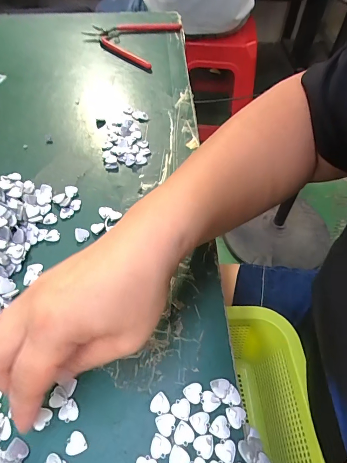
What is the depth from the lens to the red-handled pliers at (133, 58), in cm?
49.1
